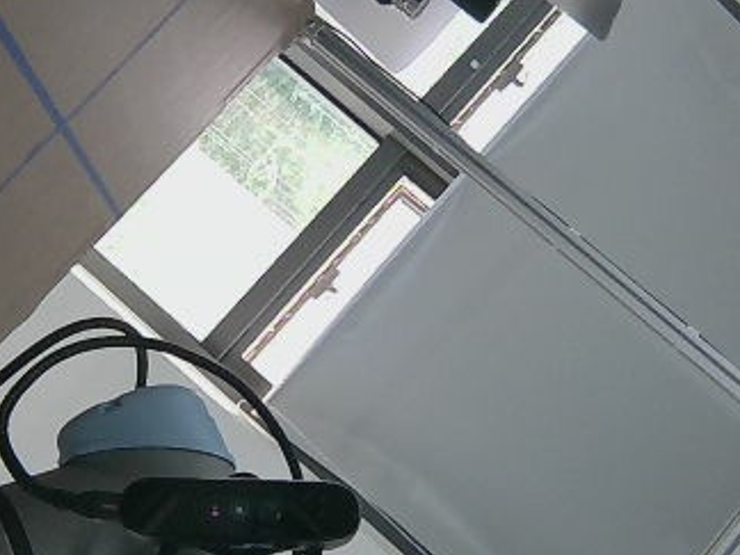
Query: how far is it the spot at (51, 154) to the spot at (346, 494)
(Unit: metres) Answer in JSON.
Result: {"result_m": 0.809}
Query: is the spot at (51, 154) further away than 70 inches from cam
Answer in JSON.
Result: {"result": false}
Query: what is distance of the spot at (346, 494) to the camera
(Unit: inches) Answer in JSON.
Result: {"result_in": 15.0}
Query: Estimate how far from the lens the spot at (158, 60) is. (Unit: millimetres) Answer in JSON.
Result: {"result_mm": 1153}
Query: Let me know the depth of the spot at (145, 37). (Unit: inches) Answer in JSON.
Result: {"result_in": 42.6}
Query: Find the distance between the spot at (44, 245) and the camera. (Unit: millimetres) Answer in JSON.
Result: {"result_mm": 1266}
